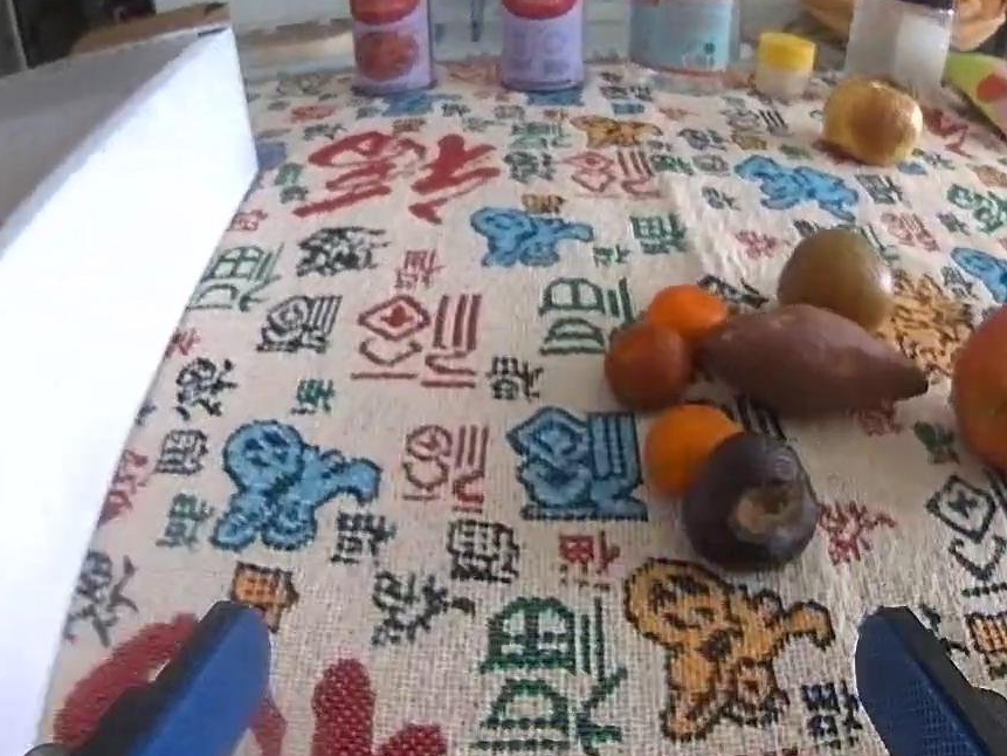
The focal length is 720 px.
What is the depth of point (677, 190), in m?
0.39
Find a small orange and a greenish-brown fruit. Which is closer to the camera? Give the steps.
Small orange: at (685, 445), depth ≈ 22.2 cm
Greenish-brown fruit: at (837, 277), depth ≈ 26.5 cm
Depths: 22.2 < 26.5
Closer: small orange
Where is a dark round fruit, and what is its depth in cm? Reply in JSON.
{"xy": [750, 503], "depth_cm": 19.9}
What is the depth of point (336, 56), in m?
2.27
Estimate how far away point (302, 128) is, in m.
0.47
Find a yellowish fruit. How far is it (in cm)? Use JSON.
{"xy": [875, 123], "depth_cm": 40.9}
